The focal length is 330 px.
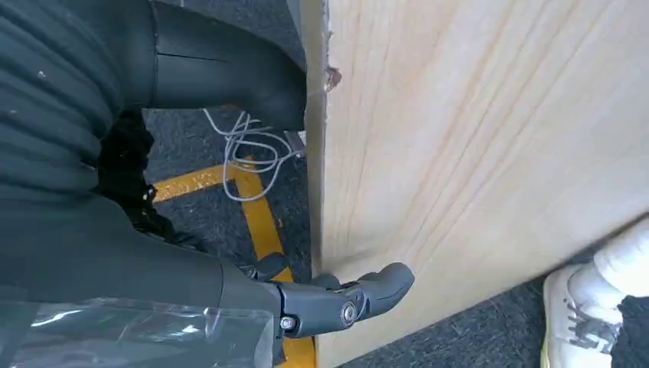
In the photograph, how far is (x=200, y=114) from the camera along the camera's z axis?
530mm

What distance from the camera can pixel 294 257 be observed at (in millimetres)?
452

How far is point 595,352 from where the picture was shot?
0.35 metres

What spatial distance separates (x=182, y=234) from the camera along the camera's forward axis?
1.496 ft
